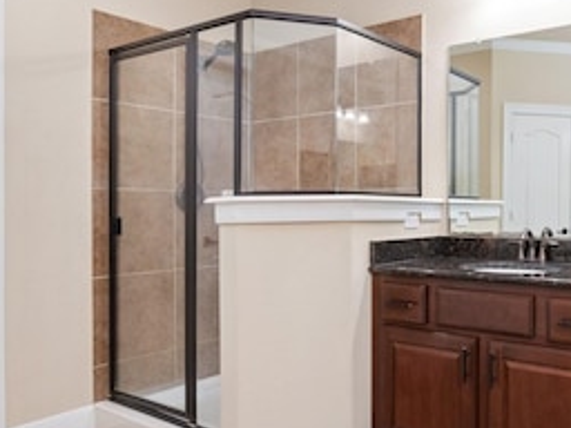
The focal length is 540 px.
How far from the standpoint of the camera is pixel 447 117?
8.61 feet

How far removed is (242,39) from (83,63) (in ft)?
3.17

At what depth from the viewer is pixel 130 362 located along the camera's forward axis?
10.1 feet

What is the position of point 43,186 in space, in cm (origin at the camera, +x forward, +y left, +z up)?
(293, 104, 13)

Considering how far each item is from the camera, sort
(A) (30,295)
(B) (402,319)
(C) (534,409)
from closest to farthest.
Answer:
(C) (534,409), (B) (402,319), (A) (30,295)

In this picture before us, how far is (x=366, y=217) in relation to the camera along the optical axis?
226 centimetres

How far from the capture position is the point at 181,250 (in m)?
2.83

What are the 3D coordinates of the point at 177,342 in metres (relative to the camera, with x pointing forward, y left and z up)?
(2.84, 0.45, -0.61)

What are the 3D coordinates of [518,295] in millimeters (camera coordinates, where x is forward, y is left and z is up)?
(1811, -849, -297)

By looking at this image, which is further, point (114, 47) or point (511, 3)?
point (114, 47)

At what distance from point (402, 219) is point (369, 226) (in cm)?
23

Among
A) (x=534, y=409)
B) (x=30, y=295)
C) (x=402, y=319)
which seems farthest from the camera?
(x=30, y=295)

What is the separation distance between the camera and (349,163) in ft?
8.48

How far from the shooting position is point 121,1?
318 cm

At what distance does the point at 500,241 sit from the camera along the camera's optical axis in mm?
2461

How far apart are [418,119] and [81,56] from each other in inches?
66.5

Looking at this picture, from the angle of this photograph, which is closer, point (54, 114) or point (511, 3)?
point (511, 3)

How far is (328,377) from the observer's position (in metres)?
2.24

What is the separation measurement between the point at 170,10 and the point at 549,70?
216 centimetres

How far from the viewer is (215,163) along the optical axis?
2639mm

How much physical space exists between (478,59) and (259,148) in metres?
1.13

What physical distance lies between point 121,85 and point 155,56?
0.27 metres
